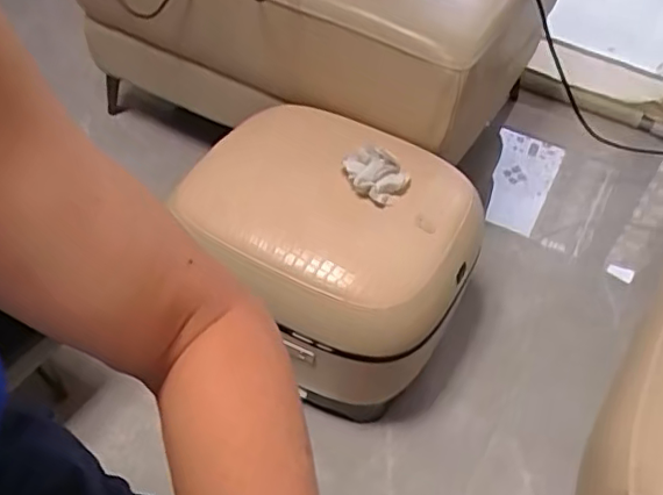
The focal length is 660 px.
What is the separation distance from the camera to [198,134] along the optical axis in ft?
4.212

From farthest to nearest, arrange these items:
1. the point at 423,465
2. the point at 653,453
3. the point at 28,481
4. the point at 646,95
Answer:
the point at 646,95, the point at 423,465, the point at 653,453, the point at 28,481

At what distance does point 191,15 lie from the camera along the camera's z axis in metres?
1.035

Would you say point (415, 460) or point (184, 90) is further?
point (184, 90)

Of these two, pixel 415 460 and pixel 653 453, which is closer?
pixel 653 453

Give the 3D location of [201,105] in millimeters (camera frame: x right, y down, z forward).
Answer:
(-242, -266, 1227)

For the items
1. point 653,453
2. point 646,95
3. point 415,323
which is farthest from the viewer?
point 646,95

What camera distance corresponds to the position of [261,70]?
107.4 cm

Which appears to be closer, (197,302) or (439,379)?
(197,302)

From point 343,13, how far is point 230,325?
673mm

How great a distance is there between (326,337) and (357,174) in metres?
0.215

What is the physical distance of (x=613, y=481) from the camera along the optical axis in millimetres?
546

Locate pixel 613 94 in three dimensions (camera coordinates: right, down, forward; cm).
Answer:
(68.0, -36.9, 158.5)

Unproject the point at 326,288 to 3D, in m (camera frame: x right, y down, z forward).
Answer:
(-0.006, 0.051, 0.804)

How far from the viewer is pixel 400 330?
2.606 ft

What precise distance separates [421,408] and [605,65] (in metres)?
0.950

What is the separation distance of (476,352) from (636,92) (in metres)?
0.870

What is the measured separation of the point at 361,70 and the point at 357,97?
0.047 m

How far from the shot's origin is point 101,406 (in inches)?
38.14

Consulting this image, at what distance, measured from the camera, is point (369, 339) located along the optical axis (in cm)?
80.5

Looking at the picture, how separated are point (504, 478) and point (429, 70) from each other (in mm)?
593

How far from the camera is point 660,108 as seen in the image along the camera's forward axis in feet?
5.003

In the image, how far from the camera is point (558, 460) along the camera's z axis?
0.953 meters
